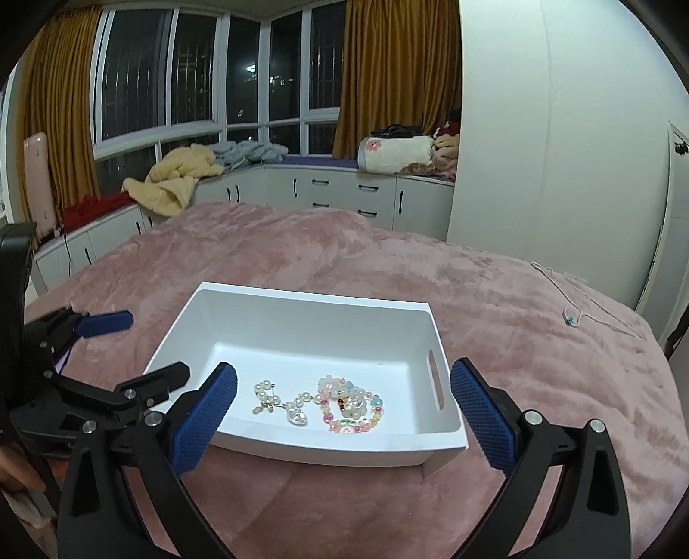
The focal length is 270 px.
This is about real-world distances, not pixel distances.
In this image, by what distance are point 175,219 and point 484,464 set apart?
114.2 centimetres

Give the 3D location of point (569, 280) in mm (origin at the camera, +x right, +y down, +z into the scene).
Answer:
(595, -15, 513)

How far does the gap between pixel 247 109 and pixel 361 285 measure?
264.0 cm

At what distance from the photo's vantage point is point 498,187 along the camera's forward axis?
3.058 feet

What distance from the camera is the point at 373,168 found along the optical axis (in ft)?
4.708

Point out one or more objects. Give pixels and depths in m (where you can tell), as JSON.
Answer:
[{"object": "heart pendant", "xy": [298, 416], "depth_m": 0.272}, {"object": "white tray", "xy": [310, 297], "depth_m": 0.304}, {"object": "thin white cord", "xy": [573, 314]}, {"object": "pastel beaded bracelet", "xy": [351, 406]}]

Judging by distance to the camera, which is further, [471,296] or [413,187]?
[413,187]

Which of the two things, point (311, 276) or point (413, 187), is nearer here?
point (311, 276)

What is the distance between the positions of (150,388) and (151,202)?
1.490m

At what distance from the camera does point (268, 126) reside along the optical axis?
92.01 inches

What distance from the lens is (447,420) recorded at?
204mm

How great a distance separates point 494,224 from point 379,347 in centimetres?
98.4

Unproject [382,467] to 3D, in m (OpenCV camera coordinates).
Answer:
(0.041, 0.193, 0.231)

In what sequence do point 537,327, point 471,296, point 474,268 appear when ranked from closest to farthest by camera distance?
1. point 537,327
2. point 471,296
3. point 474,268

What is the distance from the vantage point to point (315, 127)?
2.140 meters

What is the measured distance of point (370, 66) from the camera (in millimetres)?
1481

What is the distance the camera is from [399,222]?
61.95 inches

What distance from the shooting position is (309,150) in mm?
2286
